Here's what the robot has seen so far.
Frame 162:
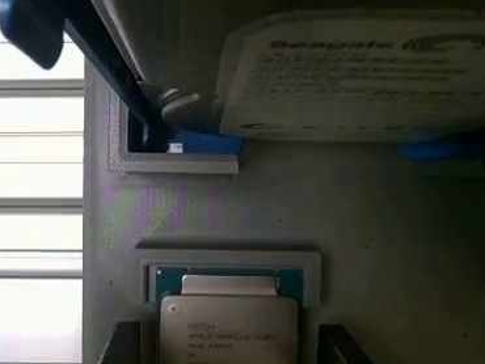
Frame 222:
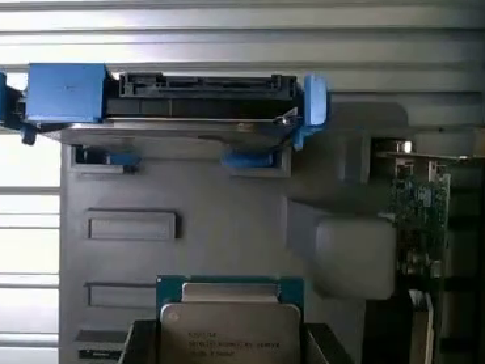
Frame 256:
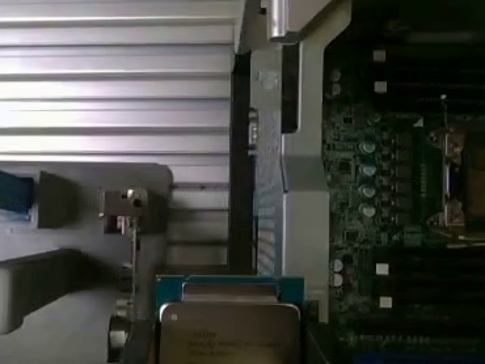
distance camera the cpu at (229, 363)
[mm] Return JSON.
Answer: {"answer_mm": 137}
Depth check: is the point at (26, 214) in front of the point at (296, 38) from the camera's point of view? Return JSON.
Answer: {"answer": false}
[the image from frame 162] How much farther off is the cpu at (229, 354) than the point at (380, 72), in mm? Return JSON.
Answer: {"answer_mm": 86}
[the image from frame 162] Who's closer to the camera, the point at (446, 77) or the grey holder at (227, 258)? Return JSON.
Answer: {"answer": "point at (446, 77)"}
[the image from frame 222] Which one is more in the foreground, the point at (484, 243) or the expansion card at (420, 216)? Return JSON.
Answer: {"answer": "expansion card at (420, 216)"}
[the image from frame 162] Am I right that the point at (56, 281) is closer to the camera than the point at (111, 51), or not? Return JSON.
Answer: {"answer": false}
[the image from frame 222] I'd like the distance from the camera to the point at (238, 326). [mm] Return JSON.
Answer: {"answer_mm": 137}
